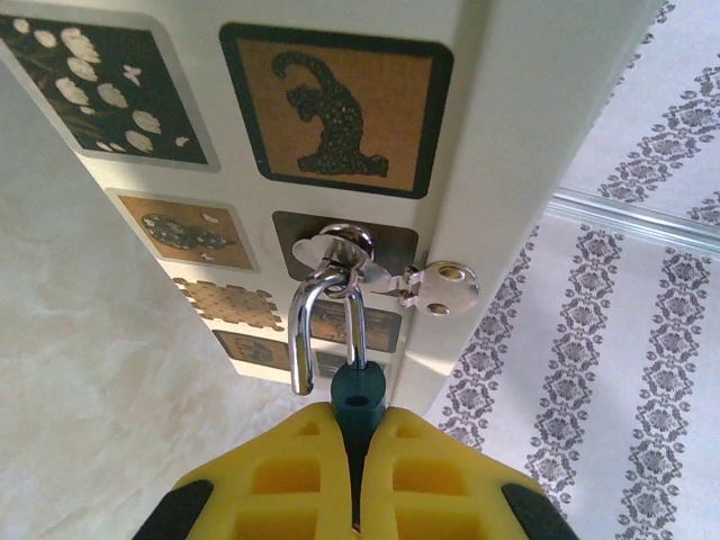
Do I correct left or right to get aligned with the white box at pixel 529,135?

Right

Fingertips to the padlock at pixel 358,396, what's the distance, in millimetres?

Approximately 15 mm

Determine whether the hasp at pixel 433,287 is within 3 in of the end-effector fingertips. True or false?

True

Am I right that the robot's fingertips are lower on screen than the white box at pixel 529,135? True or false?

True

